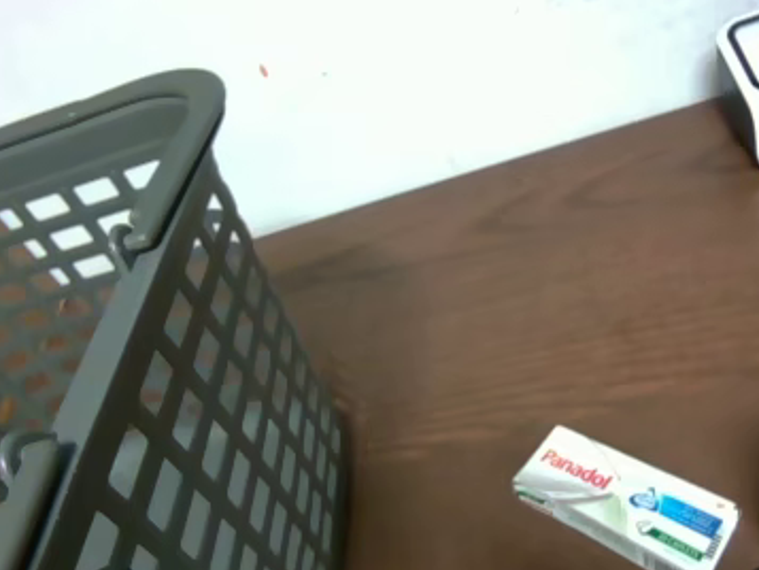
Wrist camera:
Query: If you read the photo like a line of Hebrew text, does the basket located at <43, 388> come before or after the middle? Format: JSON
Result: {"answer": "after"}
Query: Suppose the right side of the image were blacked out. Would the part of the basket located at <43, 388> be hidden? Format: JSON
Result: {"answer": "no"}
